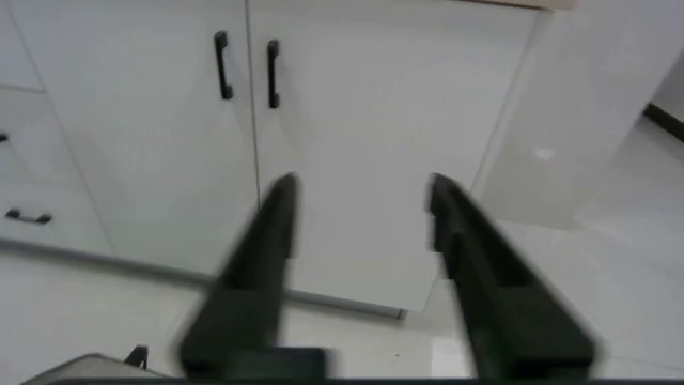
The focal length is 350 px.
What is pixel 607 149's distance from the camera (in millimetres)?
1096

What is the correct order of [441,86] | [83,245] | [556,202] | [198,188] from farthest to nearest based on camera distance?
[556,202] > [83,245] > [198,188] > [441,86]

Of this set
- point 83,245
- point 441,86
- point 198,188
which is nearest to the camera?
point 441,86

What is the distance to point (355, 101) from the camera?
1.755ft

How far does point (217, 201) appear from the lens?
716 mm

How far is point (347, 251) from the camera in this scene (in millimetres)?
734

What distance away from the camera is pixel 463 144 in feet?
1.78

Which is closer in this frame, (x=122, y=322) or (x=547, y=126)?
(x=122, y=322)

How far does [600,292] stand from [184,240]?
1.15m

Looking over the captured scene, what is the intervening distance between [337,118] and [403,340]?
0.58 metres

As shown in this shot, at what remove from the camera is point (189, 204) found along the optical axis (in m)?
0.74

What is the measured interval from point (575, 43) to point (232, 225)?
1.02 metres

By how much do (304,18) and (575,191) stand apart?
3.780 ft

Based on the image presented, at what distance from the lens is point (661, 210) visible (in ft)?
4.26

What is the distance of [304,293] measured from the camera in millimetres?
915

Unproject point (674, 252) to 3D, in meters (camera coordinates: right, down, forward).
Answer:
(1.108, 0.191, 1.139)

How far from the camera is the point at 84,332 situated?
833 millimetres

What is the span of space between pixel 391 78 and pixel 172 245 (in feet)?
2.11

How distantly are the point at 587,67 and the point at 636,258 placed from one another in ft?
2.08

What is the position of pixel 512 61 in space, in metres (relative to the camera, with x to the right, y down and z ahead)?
(0.231, -0.177, 0.461)

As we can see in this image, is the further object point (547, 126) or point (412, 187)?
point (547, 126)

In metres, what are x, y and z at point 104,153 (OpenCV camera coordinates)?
(-0.469, -0.082, 0.694)

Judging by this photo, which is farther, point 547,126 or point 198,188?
point 547,126
